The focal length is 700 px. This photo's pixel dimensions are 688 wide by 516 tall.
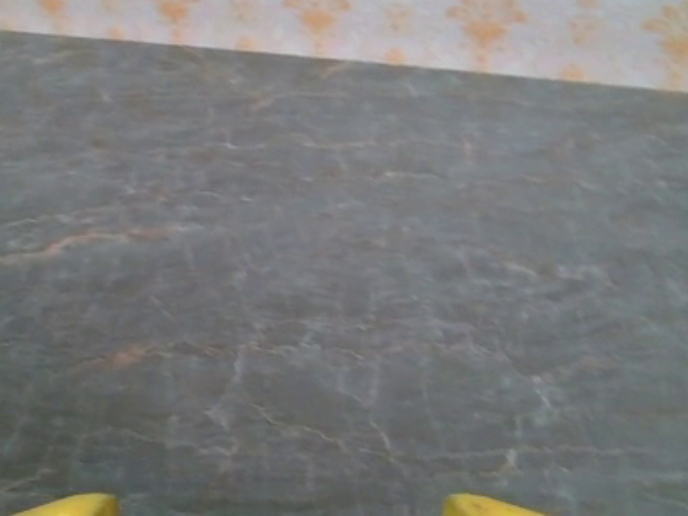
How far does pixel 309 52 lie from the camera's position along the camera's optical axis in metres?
0.620

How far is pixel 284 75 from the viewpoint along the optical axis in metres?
0.579

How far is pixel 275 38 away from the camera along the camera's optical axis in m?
0.620

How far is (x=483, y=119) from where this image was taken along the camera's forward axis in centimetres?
51.2

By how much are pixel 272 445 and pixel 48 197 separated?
0.860ft

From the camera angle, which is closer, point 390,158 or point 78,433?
point 78,433

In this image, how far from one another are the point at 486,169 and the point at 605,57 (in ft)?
0.542

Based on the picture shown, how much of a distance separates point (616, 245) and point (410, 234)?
0.377ft

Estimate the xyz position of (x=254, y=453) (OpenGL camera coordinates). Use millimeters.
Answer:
(-41, -89, -312)

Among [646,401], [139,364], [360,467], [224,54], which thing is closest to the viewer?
[360,467]

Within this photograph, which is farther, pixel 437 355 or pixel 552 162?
pixel 552 162

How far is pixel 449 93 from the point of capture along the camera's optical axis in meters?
0.543

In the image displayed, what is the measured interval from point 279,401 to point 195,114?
0.289 meters

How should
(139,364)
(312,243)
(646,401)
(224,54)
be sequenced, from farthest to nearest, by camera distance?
(224,54)
(312,243)
(139,364)
(646,401)

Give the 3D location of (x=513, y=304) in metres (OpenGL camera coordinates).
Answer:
(0.089, -0.025, -0.376)

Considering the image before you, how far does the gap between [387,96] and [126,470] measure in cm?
35.0

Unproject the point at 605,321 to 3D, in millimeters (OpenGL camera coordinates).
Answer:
(132, -33, -365)

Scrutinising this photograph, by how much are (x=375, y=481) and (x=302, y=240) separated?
16.6 cm

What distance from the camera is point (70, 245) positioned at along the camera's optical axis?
0.426 meters

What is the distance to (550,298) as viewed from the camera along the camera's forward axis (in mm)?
378

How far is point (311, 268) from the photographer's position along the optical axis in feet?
1.320

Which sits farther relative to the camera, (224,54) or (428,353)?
(224,54)

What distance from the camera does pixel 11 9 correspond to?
27.17 inches
